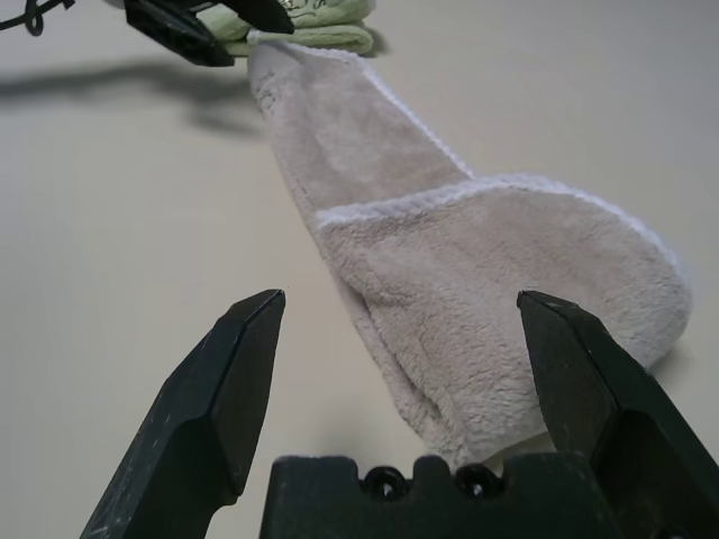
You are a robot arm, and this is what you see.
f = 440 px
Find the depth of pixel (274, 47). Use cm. 34.6 centimeters
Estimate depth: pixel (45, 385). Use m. 0.178 meters
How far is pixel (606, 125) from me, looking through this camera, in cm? 38.3 centimeters
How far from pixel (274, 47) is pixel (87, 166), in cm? 16.7 centimeters
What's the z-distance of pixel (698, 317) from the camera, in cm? 22.8 centimeters
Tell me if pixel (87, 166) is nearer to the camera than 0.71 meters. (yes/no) yes
